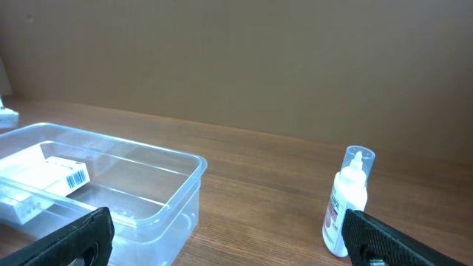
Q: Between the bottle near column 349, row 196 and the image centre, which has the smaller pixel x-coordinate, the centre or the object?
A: the centre
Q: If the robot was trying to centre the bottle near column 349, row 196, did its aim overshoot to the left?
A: yes
